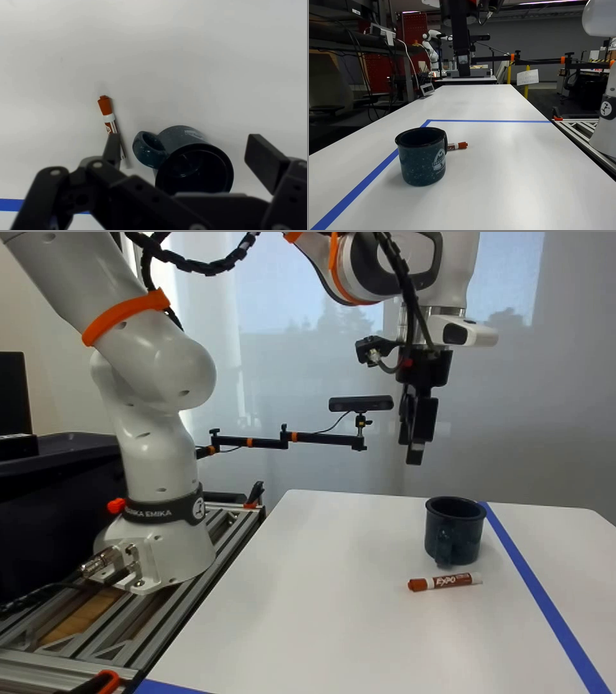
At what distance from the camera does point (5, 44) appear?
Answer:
299 mm
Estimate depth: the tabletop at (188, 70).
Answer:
344 mm
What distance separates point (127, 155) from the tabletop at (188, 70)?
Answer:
161 mm
